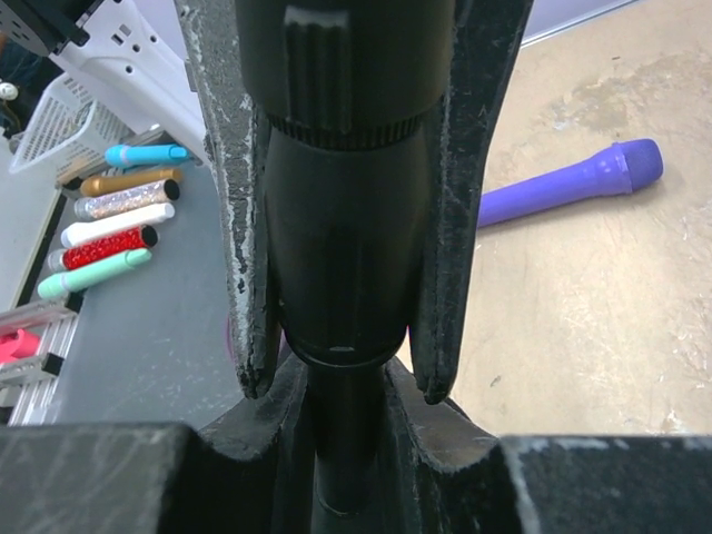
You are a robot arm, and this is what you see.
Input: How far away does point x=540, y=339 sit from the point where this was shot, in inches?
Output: 17.2
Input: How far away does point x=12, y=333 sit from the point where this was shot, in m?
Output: 0.840
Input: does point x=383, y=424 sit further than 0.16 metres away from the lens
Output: no
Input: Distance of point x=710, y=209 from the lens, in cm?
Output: 42.6
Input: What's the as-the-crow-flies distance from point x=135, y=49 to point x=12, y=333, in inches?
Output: 26.2
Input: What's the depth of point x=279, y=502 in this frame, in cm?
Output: 7.5
